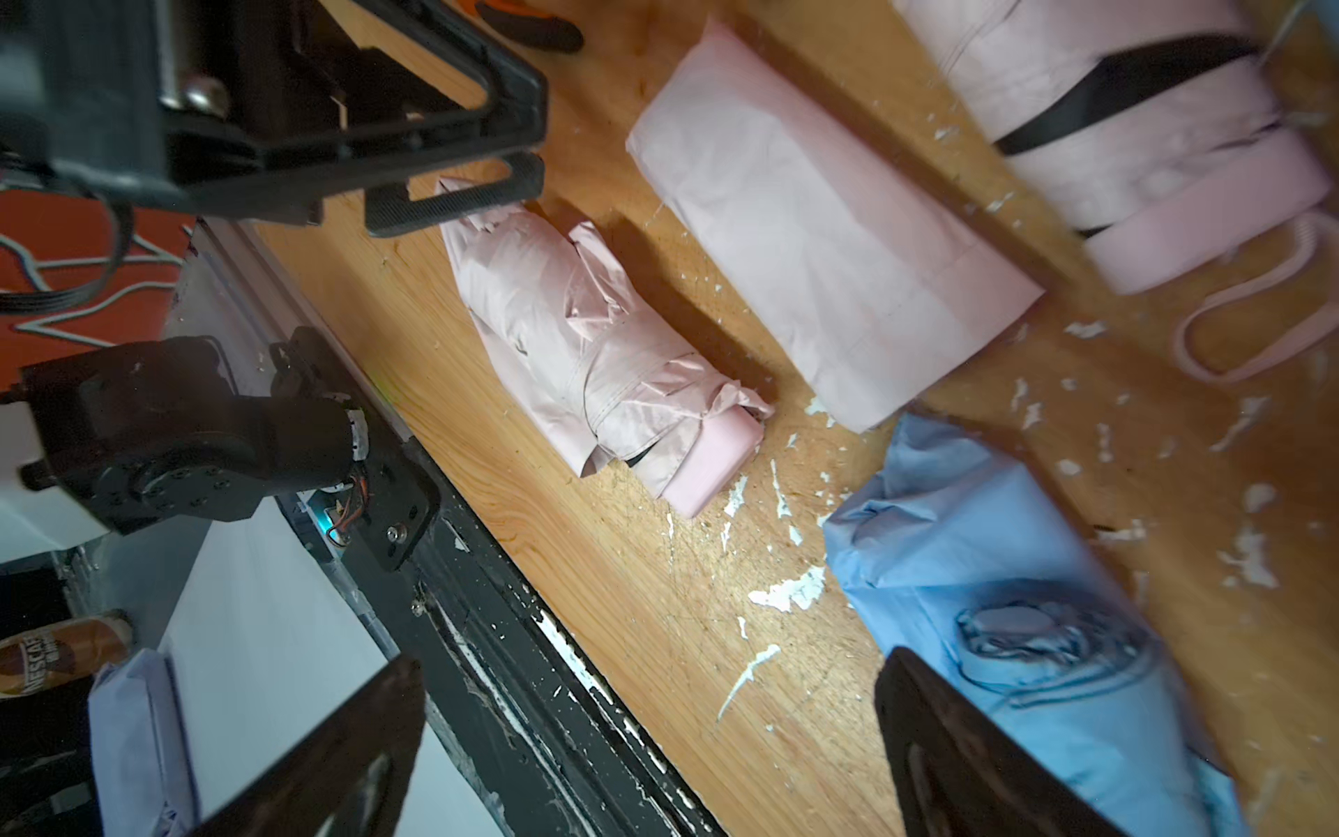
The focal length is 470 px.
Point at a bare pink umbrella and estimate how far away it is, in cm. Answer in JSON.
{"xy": [601, 348], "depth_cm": 21.5}
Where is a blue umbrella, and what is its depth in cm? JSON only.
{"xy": [1050, 651], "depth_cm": 14.5}
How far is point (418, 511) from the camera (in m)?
0.321
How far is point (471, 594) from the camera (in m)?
0.315
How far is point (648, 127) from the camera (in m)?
0.212
